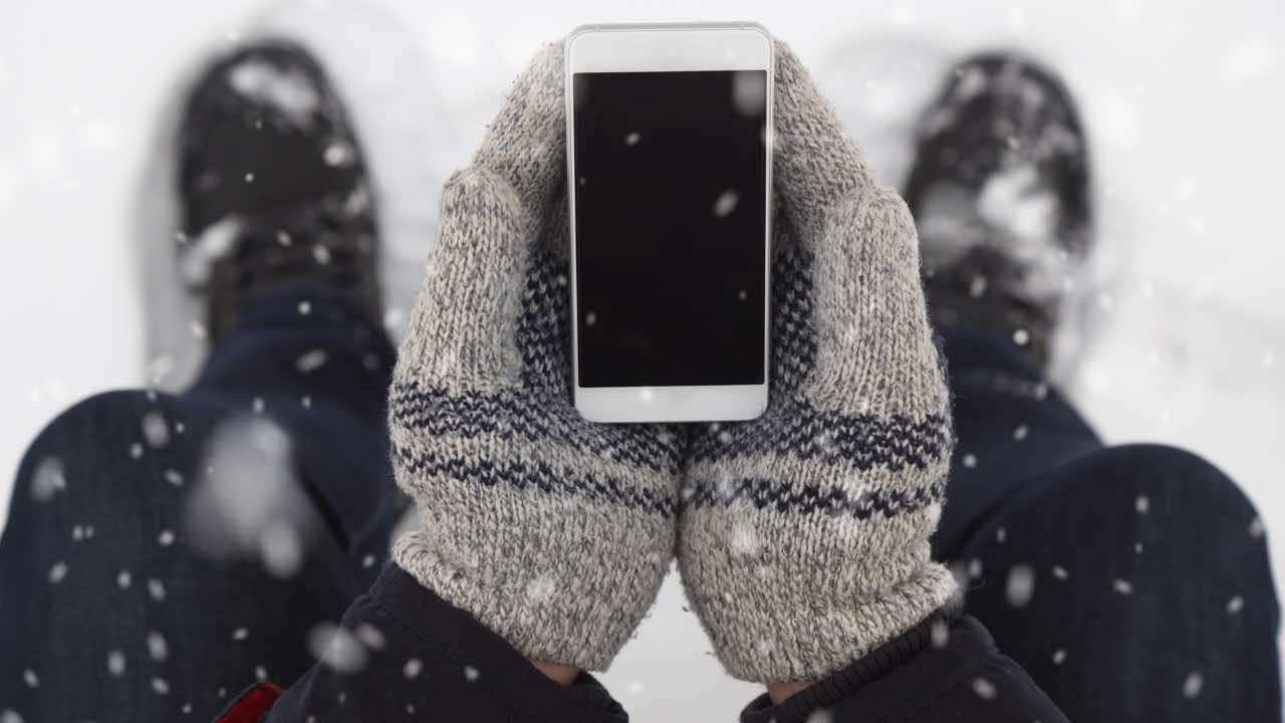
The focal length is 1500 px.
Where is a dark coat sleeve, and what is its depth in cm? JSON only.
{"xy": [921, 683], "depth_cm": 51.4}
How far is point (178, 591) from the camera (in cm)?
65.3
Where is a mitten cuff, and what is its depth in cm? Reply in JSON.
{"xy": [547, 582], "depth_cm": 53.9}
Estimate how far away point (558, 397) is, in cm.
56.6
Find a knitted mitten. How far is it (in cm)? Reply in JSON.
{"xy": [822, 430], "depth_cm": 53.5}
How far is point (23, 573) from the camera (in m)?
0.67
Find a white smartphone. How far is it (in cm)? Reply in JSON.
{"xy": [670, 220], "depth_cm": 55.9}
